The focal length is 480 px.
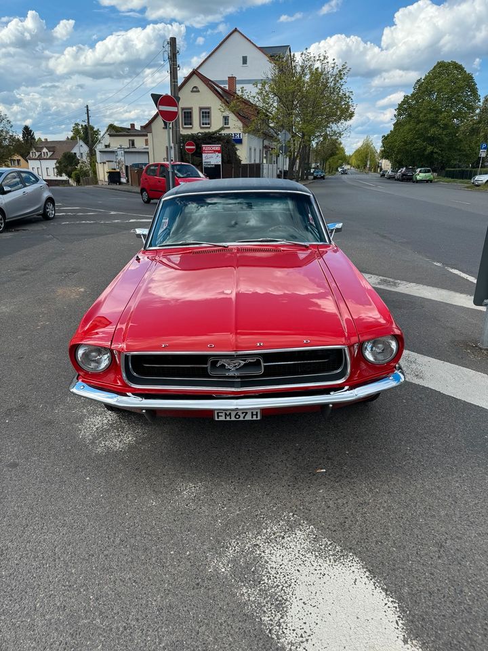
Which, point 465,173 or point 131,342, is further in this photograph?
point 465,173

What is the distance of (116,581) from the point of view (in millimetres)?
2113

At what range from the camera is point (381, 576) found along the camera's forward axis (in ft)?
6.97

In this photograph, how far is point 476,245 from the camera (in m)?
9.88

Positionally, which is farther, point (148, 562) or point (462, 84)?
point (462, 84)

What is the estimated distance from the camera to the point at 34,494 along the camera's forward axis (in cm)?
267

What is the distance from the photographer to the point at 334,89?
128 feet

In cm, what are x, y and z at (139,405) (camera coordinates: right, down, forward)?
(-58, 44, 264)

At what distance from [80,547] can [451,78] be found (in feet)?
239

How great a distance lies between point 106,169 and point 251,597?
2469 inches

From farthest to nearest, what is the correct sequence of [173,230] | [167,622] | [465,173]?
[465,173]
[173,230]
[167,622]

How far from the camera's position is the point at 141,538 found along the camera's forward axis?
2.36 m

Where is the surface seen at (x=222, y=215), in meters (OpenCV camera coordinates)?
(-0.19, -0.97, 4.20)

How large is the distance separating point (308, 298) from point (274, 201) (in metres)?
1.64

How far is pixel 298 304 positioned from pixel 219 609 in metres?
1.63

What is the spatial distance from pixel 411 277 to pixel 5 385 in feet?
19.0

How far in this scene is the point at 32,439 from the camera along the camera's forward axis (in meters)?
3.20

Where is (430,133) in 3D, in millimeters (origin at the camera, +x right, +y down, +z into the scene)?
(23653, -24254, 60344)

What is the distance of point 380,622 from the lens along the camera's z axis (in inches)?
75.4

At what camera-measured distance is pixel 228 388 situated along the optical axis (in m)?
2.59

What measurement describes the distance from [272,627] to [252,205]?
3270 mm

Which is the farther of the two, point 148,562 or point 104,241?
point 104,241

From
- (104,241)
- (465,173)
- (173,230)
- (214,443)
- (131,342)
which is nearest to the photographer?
(131,342)
